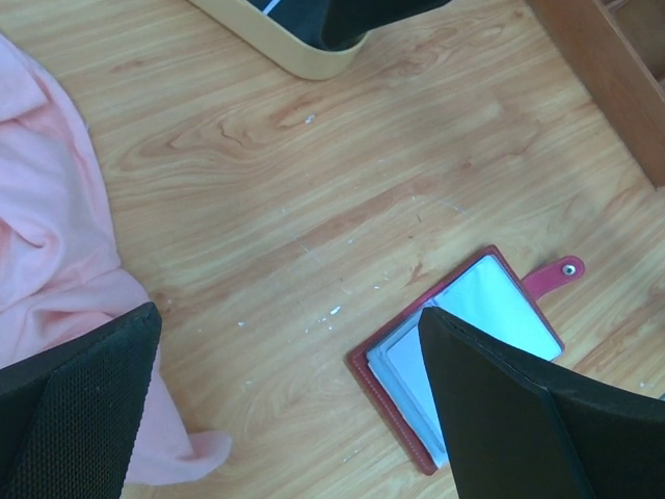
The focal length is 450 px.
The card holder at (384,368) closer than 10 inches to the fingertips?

Yes.

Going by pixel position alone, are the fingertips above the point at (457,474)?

Yes.

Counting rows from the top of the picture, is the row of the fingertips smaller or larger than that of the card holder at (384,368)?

Smaller.

